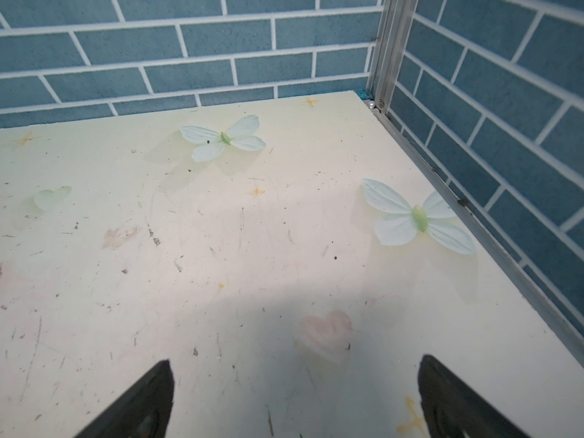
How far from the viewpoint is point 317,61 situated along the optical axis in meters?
0.387

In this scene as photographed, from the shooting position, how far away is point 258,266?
0.664 ft

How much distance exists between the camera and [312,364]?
0.158 meters

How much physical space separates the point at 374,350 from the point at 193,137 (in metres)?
0.305

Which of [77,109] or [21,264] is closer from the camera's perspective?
[21,264]

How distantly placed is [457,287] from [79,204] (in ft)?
1.161

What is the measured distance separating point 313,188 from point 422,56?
0.240 metres

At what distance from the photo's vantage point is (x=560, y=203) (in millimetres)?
212

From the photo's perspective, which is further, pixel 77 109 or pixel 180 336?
pixel 77 109

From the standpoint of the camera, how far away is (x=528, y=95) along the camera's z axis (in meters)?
0.223

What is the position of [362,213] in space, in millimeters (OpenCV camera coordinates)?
(69, -4, 243)

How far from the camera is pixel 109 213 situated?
23.7 centimetres

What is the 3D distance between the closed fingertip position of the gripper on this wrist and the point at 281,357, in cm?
7.5

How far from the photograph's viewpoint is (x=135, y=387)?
7.7 cm

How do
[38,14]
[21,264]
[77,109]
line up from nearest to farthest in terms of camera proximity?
[21,264] → [38,14] → [77,109]

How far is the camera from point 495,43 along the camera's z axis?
0.244 metres

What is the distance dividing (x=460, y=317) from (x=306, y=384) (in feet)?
0.399

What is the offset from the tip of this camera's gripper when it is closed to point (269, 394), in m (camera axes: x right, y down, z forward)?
(-0.012, 0.047, 0.054)

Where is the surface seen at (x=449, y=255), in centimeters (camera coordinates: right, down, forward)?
(13.8, 3.0, 21.5)

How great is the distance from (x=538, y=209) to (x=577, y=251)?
0.042m

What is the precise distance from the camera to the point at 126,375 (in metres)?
0.151

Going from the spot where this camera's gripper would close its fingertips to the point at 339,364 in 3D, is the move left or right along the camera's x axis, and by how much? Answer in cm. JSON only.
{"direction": "right", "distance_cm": 3.3}

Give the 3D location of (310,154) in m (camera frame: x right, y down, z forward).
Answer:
(0.023, -0.073, 0.303)

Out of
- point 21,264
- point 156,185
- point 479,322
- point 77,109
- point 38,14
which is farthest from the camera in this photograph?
point 77,109

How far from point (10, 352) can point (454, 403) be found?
252 millimetres

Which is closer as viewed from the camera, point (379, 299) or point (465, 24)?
point (379, 299)

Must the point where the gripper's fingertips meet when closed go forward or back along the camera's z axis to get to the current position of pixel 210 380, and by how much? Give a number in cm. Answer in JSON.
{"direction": "forward", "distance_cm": 5.8}
